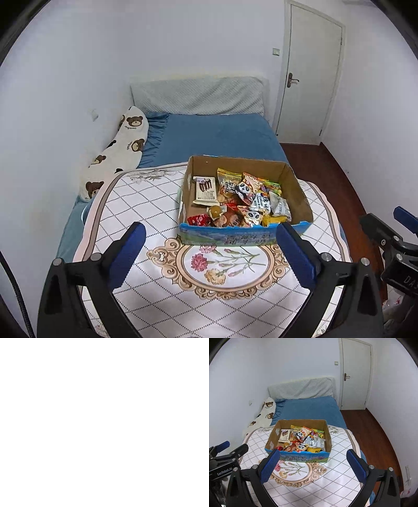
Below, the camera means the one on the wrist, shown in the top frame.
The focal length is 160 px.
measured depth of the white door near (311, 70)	126.1 cm
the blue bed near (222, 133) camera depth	138.2 cm
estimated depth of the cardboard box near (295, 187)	44.2 cm
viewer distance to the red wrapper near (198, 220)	40.0 cm
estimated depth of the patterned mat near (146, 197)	46.4 cm
